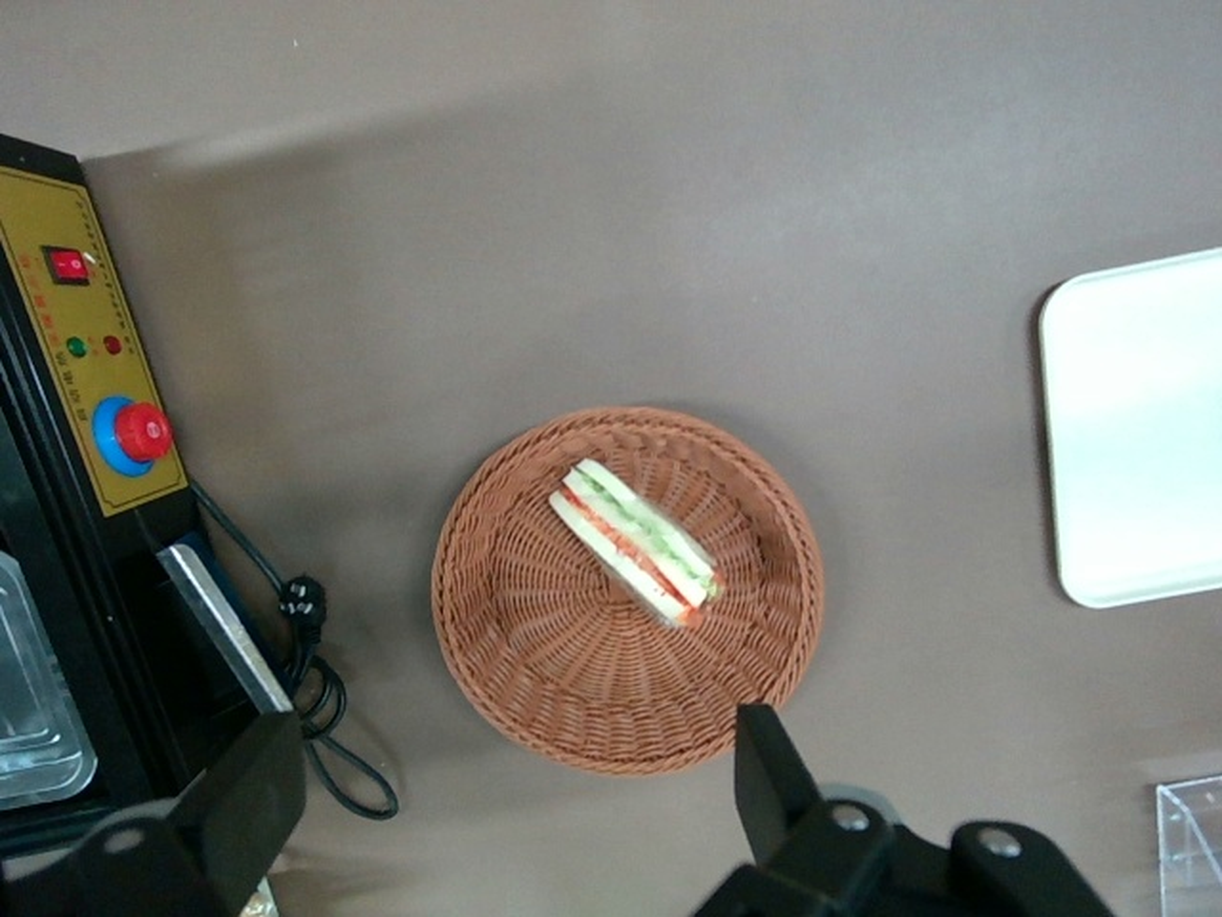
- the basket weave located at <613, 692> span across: 29cm.
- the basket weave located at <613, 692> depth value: 62cm.
